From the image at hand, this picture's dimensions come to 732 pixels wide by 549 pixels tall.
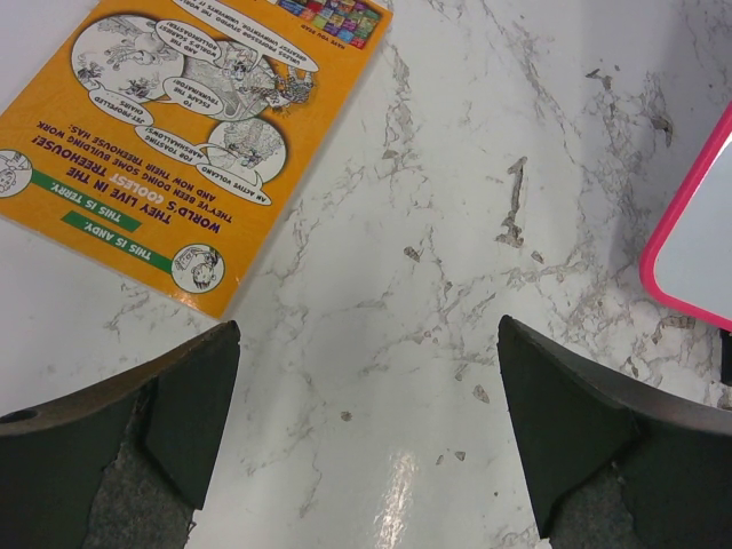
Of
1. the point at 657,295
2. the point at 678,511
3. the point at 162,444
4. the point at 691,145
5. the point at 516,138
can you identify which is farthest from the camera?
the point at 691,145

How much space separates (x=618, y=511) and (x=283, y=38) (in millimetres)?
250

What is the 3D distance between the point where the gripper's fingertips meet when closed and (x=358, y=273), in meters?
0.095

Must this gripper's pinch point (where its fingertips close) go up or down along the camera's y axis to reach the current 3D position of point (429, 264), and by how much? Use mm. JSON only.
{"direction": "up", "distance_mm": 25}

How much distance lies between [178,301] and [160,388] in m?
0.113

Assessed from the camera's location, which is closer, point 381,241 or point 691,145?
point 381,241

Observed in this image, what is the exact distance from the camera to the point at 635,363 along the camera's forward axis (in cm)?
27.0

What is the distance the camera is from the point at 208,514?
201mm

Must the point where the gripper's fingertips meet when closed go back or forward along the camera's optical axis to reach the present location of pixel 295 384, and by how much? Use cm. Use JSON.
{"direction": "forward", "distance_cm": 7.3}

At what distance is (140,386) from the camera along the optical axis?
0.298ft

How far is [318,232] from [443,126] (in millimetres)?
106

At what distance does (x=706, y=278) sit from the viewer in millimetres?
245

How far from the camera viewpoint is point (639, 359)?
271 mm

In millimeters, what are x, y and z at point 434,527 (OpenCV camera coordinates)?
(31, 125, 222)

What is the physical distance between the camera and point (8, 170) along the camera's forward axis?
0.197m

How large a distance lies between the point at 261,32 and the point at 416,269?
0.497 feet

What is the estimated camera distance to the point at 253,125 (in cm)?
22.3

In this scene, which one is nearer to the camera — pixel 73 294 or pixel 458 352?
pixel 73 294

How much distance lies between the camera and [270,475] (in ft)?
0.690

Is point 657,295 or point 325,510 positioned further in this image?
point 657,295

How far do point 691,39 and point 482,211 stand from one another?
0.251m

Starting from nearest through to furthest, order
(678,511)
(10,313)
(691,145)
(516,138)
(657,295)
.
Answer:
(678,511) < (10,313) < (657,295) < (516,138) < (691,145)

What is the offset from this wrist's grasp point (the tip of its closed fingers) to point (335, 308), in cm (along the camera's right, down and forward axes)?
(-1.8, -0.2, 8.6)

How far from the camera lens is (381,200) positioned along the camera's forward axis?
0.256 metres

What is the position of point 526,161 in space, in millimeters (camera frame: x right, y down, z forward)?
(98, -73, 285)

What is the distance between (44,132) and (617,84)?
1.161ft

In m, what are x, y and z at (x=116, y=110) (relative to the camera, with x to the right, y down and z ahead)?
(-0.121, -0.078, 0.210)
